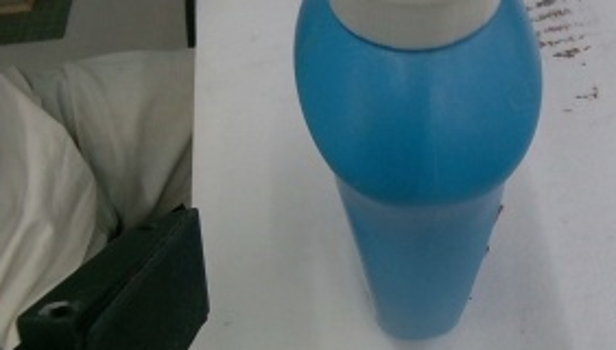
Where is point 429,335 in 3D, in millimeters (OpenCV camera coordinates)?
(55, 72, 204)

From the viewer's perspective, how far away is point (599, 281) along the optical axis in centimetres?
21.5

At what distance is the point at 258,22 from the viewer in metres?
0.341

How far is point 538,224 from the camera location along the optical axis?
0.770 ft

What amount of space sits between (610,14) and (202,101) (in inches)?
10.64

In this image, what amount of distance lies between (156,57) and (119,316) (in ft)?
1.574

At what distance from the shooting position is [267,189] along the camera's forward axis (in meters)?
0.275

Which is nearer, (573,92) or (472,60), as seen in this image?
(472,60)

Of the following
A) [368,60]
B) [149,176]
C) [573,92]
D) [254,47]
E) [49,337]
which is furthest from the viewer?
[149,176]

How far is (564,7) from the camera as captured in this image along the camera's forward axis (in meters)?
0.301

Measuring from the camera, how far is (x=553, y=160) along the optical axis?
0.250 meters

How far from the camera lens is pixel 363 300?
23.4 cm

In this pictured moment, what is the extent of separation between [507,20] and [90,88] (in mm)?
467

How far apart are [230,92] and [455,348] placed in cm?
20.5

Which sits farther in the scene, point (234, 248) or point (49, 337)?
point (234, 248)

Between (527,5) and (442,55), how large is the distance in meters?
0.274

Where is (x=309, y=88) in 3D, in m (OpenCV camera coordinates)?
(0.001, -0.017, 0.095)

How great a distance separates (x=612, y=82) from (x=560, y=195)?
0.284ft

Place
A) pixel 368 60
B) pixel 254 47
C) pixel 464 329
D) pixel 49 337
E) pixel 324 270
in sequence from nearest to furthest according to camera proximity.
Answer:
pixel 49 337 → pixel 368 60 → pixel 464 329 → pixel 324 270 → pixel 254 47

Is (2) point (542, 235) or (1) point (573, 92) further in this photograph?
(1) point (573, 92)

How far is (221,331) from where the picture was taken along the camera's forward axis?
0.790 ft

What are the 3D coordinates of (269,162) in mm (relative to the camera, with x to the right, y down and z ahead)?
(-21, -7, 284)

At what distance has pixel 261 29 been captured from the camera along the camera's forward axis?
337 millimetres
